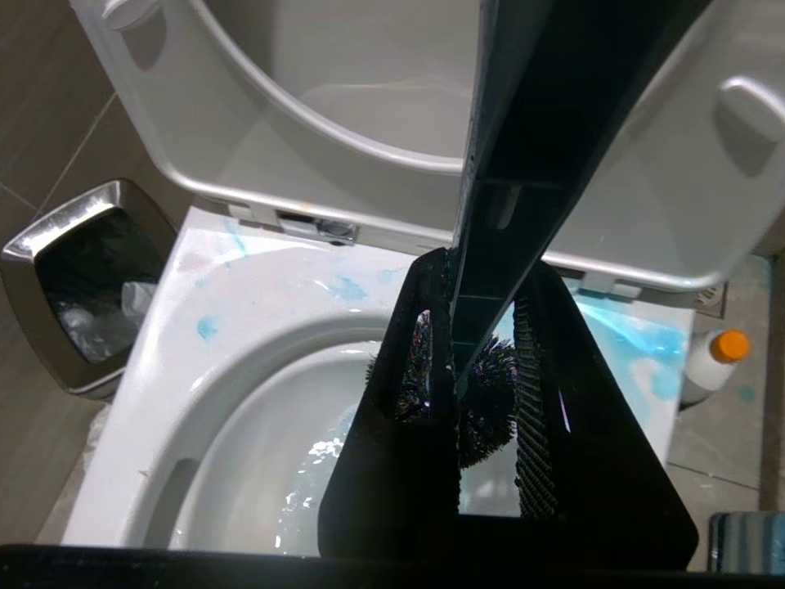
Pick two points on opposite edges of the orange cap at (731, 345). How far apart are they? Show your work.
Actual size ≈ 4.2 cm
Edges: (710, 351), (749, 341)
Size in pixels = √((749 - 710)² + (351 - 341)²) = 40 px
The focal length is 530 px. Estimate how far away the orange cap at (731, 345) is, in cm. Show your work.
Distance from the camera = focal length · actual size / size in pixels = 530 · 4.2 / 40 = 55.6 cm
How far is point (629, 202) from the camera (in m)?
0.314
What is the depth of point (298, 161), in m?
0.353
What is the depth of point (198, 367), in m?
0.399
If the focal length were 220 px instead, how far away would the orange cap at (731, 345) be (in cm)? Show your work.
Distance from the camera = focal length · actual size / size in pixels = 220 · 4.2 / 40 = 23.1 cm
